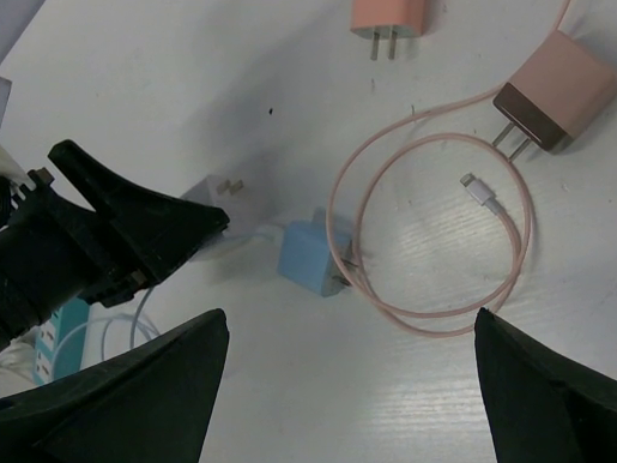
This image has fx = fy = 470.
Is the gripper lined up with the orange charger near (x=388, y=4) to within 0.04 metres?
yes

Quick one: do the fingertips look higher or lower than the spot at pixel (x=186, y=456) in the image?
higher

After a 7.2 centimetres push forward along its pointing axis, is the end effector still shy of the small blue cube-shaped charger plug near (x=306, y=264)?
yes

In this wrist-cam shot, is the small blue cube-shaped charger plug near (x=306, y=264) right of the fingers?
no

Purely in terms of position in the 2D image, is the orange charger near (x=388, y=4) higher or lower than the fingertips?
higher

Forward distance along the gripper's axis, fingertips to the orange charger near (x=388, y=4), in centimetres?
roughly 20.4 centimetres

